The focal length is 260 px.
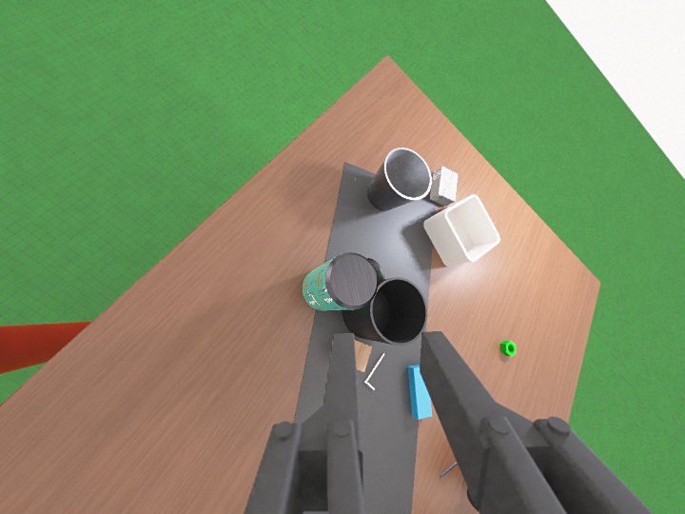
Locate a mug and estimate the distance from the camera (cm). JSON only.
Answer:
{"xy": [390, 312], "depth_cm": 43.8}

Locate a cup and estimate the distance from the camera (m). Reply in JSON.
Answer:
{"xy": [401, 177], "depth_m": 0.469}

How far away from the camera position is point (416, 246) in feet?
1.618

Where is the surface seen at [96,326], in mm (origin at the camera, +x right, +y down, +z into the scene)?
(-284, 81, 303)

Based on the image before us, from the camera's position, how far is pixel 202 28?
1.382 m

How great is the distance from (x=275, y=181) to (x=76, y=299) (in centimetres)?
109.2

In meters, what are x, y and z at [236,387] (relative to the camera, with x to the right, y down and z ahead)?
(-0.138, 0.171, 0.342)

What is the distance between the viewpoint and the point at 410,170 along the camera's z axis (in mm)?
451

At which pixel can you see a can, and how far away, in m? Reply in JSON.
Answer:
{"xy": [342, 284], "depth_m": 0.292}

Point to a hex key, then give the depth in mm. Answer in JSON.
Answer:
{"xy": [371, 372], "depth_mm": 409}

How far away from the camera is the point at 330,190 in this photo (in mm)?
451

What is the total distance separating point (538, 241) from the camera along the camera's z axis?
2.071 feet

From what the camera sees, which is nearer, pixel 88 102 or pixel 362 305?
pixel 362 305

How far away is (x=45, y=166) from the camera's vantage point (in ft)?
3.374

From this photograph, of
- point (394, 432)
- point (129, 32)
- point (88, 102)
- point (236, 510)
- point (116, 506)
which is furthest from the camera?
point (129, 32)

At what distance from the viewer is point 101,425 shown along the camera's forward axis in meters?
0.288

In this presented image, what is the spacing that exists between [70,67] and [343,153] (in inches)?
58.19

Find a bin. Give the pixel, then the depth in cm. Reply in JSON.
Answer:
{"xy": [467, 229], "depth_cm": 54.4}

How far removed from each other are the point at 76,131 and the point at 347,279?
146.8 centimetres

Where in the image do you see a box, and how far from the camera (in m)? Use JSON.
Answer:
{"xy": [443, 186], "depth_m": 0.513}

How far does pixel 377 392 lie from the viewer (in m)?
0.409

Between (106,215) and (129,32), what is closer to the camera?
(106,215)

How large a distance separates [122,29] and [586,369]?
11.563ft
